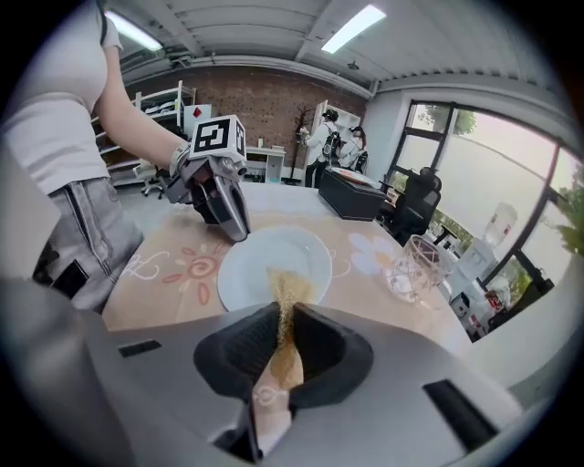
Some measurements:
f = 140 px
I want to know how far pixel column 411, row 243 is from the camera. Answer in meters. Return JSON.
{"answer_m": 0.177}
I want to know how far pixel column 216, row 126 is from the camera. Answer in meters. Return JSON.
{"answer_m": 0.151}
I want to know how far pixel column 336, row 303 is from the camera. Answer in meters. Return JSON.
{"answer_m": 0.172}
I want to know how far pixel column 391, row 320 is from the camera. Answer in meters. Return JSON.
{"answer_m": 0.154}
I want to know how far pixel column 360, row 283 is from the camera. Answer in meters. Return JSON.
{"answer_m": 0.206}
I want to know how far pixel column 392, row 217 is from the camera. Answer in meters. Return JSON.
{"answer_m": 1.478}
